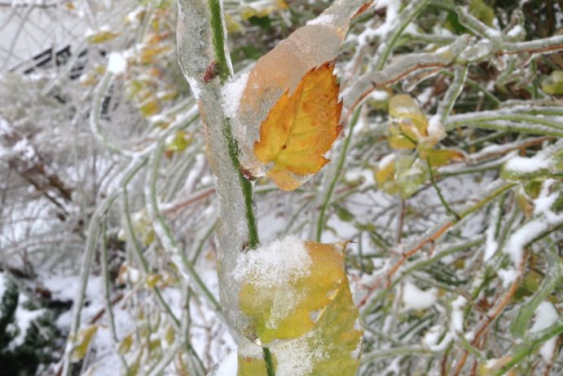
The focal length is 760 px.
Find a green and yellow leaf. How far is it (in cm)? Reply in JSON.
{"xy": [301, 290], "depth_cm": 19.0}
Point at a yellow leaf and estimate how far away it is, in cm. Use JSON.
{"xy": [301, 128], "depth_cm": 19.4}
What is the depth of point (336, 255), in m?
0.19
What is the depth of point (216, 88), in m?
0.18
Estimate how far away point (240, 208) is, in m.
0.19
